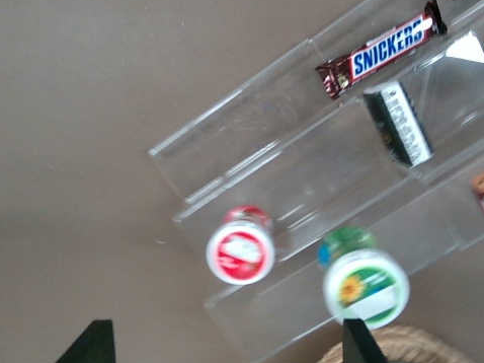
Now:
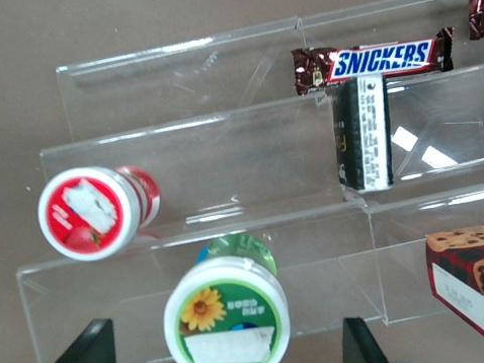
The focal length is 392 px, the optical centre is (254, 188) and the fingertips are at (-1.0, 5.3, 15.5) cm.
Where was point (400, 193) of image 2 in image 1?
[441, 153]
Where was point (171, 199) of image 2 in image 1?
[273, 215]
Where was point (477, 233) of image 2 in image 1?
out of view
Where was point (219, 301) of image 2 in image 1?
[356, 282]
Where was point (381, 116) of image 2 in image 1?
[407, 110]
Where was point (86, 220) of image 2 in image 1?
[243, 259]
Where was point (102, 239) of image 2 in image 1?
[257, 266]
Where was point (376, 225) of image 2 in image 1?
[432, 186]
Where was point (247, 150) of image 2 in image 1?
[315, 161]
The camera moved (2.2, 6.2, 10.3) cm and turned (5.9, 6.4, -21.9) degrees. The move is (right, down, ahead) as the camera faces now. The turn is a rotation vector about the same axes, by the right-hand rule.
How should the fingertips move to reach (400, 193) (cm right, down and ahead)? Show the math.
Match in image 1: (441, 153)
Lens distortion: small
Corrected for the turn = (441, 153) rotated by (-5.9, -6.4, 21.9) degrees = (384, 254)
Disparity in y = 254 - 193 = 61 px
Pixels from centre = 254 - 188 = 66 px
Depth = (focal length × move down - pixels from centre × move ahead) / disparity = (392 × 6.2 - 66 × 10.3) / 61 = (2430.4 - 679.8) / 61 = 1750.6 / 61 = 28.7 cm
Right of the camera = (x - centre x) × depth / focal length = (400 - 254) × 28.7 / 392 = 10.7 cm
Down from the camera = (y - centre y) × depth / focal length = (193 - 188) × 28.7 / 392 = 0.4 cm
From the fingertips = (right, down, depth) - fingertips = (10.7, 0.4, 28.7) - (-1.0, 5.3, 15.5) = (11.7, -4.9, 13.2) cm
Between the fingers? no
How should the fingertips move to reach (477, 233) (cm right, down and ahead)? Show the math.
Match in image 1: out of view, so can't triangulate
Estimated depth ≈ 23.1 cm
Right of the camera ≈ 13.3 cm
Down from the camera ≈ 2.7 cm
From the fingertips = (right, down, depth) - fingertips = (13.3, 2.7, 23.1) - (-1.0, 5.3, 15.5) = (14.3, -2.6, 7.6) cm
Between the fingers? no
